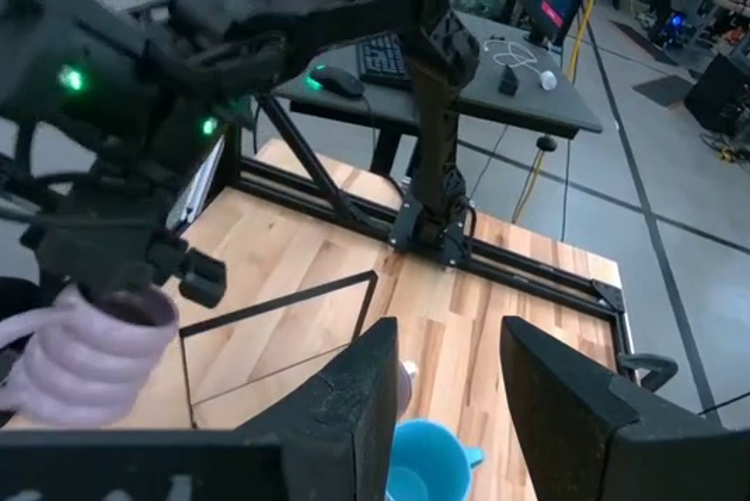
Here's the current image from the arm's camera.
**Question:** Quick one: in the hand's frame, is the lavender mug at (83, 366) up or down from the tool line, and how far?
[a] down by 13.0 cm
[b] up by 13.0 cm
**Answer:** a

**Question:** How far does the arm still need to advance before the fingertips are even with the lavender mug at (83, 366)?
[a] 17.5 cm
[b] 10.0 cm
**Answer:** a

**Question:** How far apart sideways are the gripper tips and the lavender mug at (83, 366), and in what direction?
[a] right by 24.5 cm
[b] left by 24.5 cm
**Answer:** b

